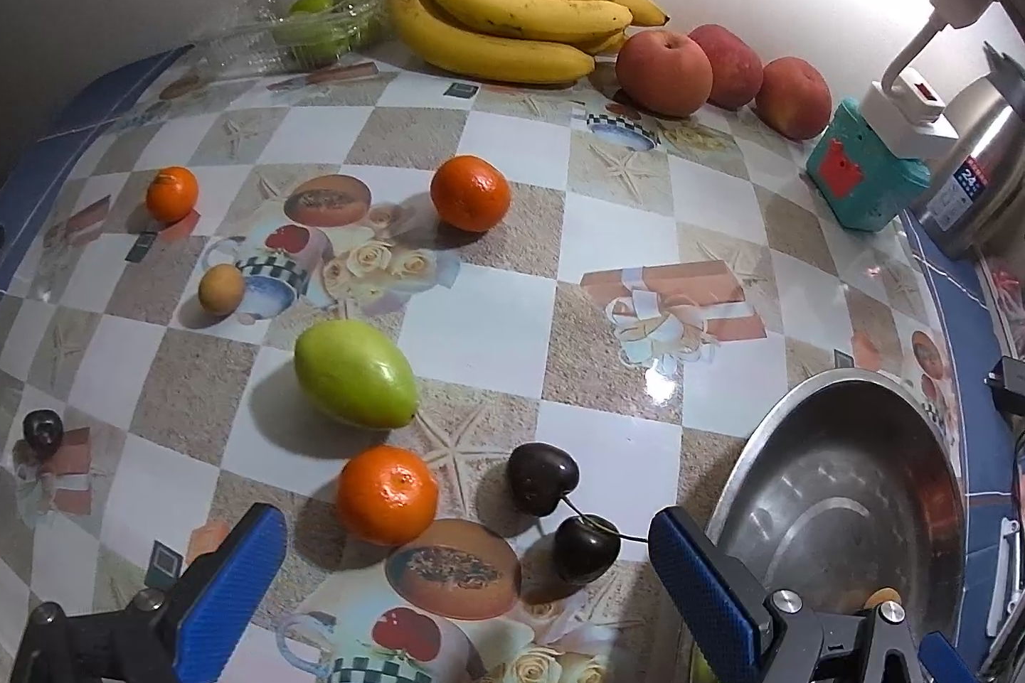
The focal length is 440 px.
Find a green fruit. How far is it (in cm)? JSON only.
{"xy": [355, 374], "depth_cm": 15.3}
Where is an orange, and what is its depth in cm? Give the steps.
Pixel: (386, 489)
Edges: (338, 483), (436, 508)
Size in pixels = sqrt((436 - 338)**2 + (508 - 483)**2) = 101 px
Actual size ~ 3.5 cm
Distance from the camera = focal length * actual size / size in pixels = 440 * 3.5 / 101 = 15.2 cm
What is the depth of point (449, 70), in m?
0.266
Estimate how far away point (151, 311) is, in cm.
20.3
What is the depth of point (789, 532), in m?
0.157
